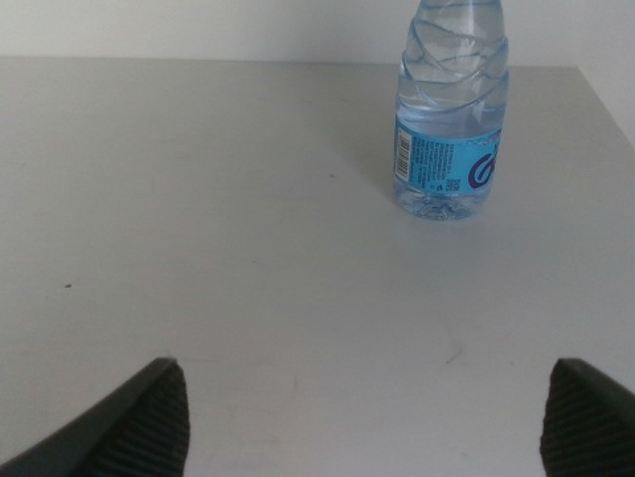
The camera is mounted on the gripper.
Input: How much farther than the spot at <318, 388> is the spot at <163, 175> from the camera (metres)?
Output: 0.158 meters.
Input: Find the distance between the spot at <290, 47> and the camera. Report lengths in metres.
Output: 0.607 meters.
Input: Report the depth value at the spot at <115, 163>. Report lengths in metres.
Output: 0.459 meters.
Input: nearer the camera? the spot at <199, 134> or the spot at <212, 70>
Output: The spot at <199, 134>.
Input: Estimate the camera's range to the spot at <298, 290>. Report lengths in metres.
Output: 0.343 meters.
